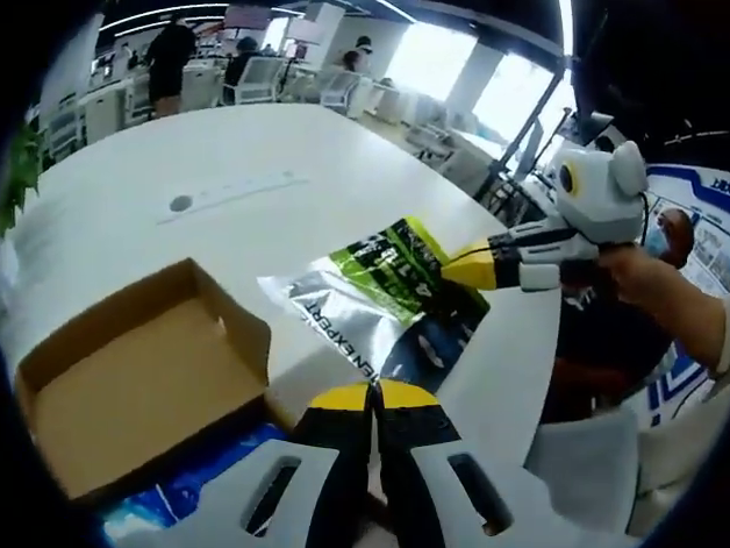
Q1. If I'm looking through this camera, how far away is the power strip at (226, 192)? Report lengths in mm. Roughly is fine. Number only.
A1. 342

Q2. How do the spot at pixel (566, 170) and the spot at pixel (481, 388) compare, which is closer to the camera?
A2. spot at pixel (566, 170)

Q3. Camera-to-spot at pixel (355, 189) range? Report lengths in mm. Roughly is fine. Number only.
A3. 467

